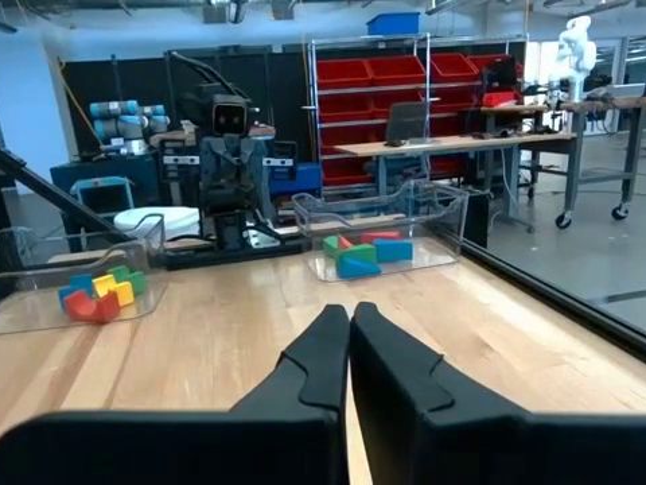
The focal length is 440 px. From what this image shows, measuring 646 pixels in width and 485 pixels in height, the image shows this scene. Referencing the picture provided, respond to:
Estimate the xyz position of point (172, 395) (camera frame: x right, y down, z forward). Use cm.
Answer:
(-14.1, 14.3, 40.4)

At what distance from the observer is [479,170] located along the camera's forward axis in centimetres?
407.3

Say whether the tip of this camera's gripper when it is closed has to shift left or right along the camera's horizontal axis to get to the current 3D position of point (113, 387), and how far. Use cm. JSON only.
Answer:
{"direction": "left", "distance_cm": 21.3}

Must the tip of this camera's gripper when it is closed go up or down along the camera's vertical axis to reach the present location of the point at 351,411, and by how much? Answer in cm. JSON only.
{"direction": "down", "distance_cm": 12.3}

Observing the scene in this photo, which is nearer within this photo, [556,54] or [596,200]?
[556,54]

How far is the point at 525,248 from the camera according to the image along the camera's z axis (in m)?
3.147

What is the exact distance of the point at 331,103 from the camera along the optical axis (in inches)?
159.33

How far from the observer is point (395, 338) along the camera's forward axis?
0.084 metres

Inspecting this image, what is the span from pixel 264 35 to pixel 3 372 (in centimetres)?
464.2

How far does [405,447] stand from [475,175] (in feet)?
14.309

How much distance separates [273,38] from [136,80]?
1458 millimetres

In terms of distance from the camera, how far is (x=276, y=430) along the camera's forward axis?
3.4 cm

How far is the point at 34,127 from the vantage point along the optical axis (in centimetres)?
450.9

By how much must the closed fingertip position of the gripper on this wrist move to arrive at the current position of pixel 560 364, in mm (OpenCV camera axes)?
(216, 96, 305)

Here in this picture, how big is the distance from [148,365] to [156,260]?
0.681ft

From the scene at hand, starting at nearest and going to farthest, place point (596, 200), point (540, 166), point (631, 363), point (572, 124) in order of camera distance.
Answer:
1. point (631, 363)
2. point (572, 124)
3. point (540, 166)
4. point (596, 200)

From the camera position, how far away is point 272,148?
605mm

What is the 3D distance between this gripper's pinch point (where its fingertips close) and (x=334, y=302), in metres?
0.471

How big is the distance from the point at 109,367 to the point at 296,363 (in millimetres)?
458

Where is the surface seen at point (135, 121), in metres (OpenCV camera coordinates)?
(-1.126, -0.721, 2.574)

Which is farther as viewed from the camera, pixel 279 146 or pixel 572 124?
pixel 572 124

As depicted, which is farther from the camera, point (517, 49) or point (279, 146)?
point (517, 49)

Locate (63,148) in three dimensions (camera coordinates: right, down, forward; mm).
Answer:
(-2794, -1008, 4595)

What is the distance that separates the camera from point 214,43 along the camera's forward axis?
14.691 ft

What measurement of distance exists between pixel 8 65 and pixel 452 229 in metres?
5.322

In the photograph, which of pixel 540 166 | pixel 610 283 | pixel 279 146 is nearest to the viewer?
pixel 279 146

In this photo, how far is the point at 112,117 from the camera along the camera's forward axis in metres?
2.566
